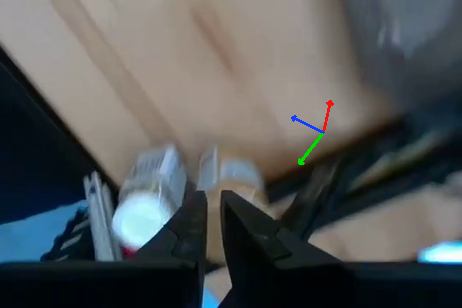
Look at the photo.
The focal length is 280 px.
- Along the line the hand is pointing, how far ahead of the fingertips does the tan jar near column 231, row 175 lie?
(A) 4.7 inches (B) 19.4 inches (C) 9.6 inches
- A
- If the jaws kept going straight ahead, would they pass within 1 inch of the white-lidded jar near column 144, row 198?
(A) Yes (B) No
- B
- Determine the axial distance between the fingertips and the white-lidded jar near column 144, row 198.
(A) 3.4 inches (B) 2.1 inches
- A
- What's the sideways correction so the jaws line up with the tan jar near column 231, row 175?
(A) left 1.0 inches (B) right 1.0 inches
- B
